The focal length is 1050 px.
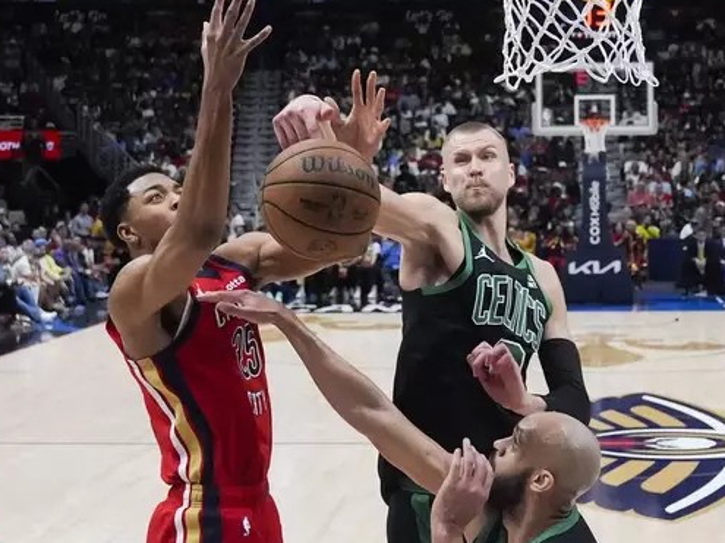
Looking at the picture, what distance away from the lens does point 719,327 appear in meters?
12.3

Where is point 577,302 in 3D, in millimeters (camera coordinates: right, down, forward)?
(3102, 443, 15205)

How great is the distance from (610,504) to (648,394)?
115 inches

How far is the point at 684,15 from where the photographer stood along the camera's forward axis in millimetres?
25086

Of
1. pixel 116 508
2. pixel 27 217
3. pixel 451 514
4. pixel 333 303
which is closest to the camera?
pixel 451 514

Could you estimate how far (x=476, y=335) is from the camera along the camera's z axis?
2887 millimetres

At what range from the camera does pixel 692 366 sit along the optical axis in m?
9.32

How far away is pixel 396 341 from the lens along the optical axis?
11258mm

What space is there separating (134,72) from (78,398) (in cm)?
1775

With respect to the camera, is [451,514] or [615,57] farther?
[615,57]

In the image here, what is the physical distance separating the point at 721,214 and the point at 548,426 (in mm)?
17562

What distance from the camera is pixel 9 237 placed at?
15.2 meters

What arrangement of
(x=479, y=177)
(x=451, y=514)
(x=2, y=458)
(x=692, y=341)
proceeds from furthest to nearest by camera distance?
(x=692, y=341)
(x=2, y=458)
(x=479, y=177)
(x=451, y=514)

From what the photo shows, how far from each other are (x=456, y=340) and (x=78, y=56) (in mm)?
24056

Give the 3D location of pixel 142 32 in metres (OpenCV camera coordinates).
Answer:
(-5.48, -5.95, 26.29)

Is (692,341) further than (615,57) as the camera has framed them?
Yes

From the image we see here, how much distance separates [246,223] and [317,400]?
11.1m

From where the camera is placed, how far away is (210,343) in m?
2.54

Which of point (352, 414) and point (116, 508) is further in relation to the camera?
point (116, 508)

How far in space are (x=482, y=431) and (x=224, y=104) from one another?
3.97 feet

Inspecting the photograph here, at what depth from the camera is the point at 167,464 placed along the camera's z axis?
104 inches

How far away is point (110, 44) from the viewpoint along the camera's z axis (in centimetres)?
2597

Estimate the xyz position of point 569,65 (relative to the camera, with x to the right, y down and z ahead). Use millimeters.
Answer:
(1511, -1511, 7723)
